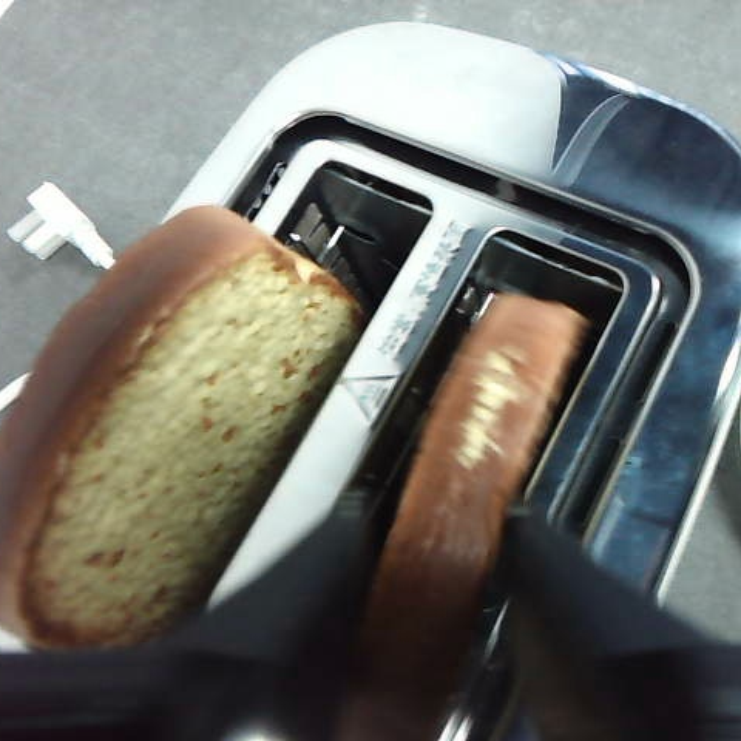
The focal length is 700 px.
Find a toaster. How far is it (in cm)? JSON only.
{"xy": [450, 169], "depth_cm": 18.9}
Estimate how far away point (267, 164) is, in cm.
19.7
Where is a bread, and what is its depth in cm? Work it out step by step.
Location: (172, 394)
Edges: (29, 641), (261, 235)
Span in the image = sqrt((261 - 29)**2 + (641 - 235)**2) = 468 px
Physical span ~ 9.7 cm
Depth = focal length * physical span / span in the image = 700 * 9.7 / 468 = 14.5 cm
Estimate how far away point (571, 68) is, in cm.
19.3
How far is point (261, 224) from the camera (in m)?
0.189
